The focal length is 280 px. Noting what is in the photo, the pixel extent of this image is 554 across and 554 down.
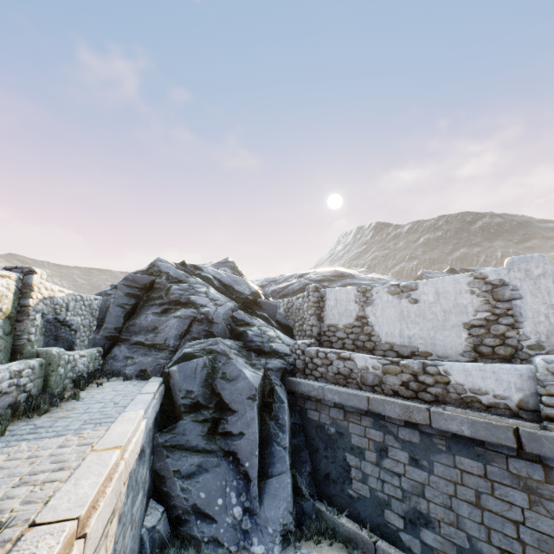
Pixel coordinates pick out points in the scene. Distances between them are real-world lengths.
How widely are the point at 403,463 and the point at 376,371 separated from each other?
2009mm

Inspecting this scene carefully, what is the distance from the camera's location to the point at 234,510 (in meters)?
6.66

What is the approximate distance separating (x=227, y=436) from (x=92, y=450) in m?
4.56

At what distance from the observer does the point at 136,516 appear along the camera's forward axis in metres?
5.05

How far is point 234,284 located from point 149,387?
6028mm

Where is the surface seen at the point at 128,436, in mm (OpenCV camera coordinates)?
(-2225, 2394, 4152)

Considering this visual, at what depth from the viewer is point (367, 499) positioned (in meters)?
6.55

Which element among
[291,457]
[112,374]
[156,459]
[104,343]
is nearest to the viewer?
[156,459]

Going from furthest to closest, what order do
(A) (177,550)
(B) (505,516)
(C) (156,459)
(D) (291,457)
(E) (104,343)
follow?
1. (E) (104,343)
2. (D) (291,457)
3. (C) (156,459)
4. (A) (177,550)
5. (B) (505,516)

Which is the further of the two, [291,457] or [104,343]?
[104,343]

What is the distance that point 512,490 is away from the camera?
484 centimetres

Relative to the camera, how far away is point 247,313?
1127 centimetres

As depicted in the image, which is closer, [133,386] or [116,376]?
[133,386]

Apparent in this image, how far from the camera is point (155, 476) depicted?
286 inches

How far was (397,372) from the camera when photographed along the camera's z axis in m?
6.84

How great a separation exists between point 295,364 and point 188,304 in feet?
14.5

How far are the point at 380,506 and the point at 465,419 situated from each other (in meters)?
2.93

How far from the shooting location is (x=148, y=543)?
224 inches

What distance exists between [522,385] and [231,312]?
330 inches

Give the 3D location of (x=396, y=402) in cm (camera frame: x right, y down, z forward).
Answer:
(277, 291, 641)

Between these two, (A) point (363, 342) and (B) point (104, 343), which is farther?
(B) point (104, 343)

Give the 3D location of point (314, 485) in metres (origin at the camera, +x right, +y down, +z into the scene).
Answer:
(1.04, 5.76, 7.66)

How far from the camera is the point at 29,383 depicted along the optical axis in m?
5.93
